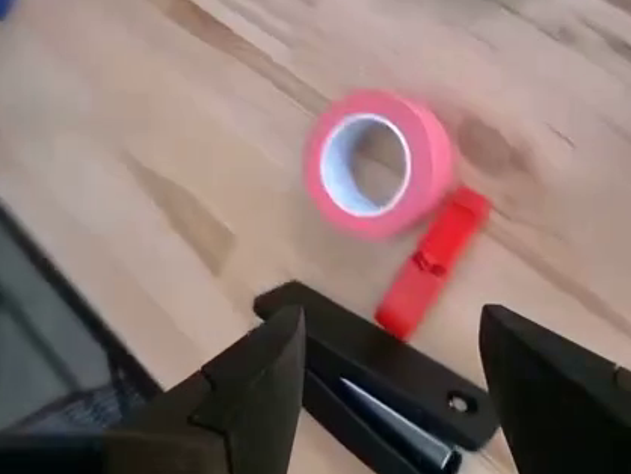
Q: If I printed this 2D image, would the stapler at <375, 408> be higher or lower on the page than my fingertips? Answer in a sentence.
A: In the 2D image, the stapler at <375, 408> appears lower than the fingertips.
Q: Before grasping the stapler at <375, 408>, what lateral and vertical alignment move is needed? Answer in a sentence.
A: Centering the claw on the stapler at <375, 408> means moving it 0.001m to the left and 0.089m down.
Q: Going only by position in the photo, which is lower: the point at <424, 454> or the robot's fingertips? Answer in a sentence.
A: In the photo, the point at <424, 454> appears lower than the robot's fingertips.
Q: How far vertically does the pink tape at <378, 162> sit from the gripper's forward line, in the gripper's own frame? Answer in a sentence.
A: According to the wrist camera, the pink tape at <378, 162> sits relative to the claw's center line at 0.010m up.
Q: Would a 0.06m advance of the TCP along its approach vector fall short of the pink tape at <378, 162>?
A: Yes.
